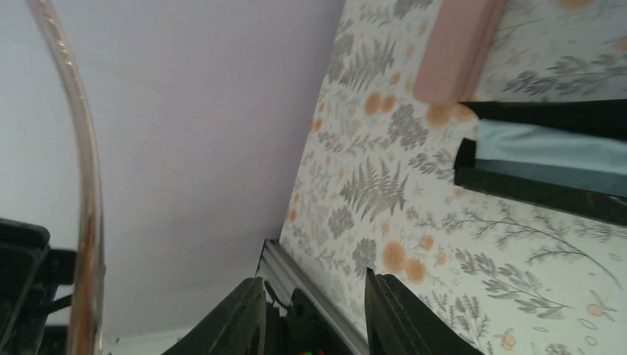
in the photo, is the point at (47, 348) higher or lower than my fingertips lower
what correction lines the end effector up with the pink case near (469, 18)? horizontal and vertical 16 cm to the right / 8 cm up
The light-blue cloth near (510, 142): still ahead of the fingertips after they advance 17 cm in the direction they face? yep
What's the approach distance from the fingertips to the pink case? 32 cm
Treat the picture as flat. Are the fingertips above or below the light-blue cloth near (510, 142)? below
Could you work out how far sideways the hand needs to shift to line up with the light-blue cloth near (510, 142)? 18 cm to the right
